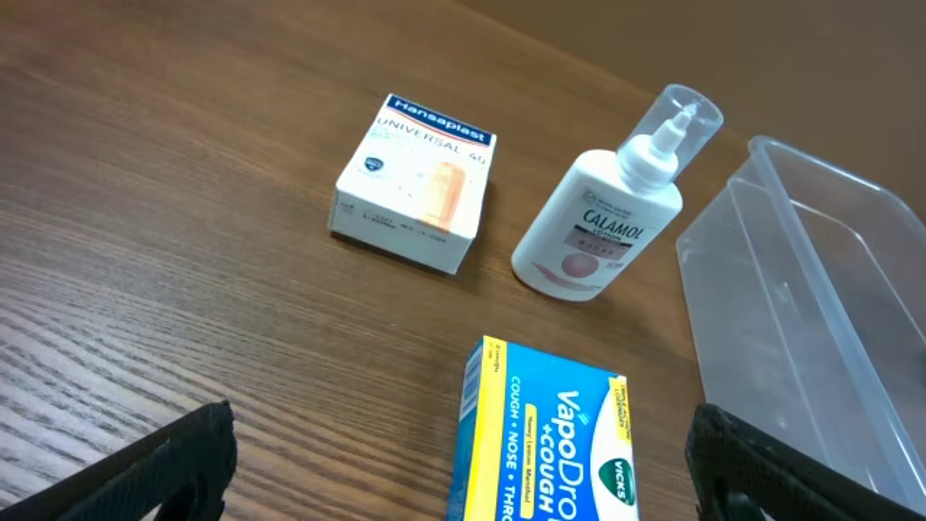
Which of the gripper's sides, right or left, faces away from the Calamol bottle near (612, 207) from the wrist camera's view?
Answer: left
After the wrist spins the camera 180 degrees about its viewing axis, where does the Calamol bottle near (612, 207) appear, left or right?
Answer: left
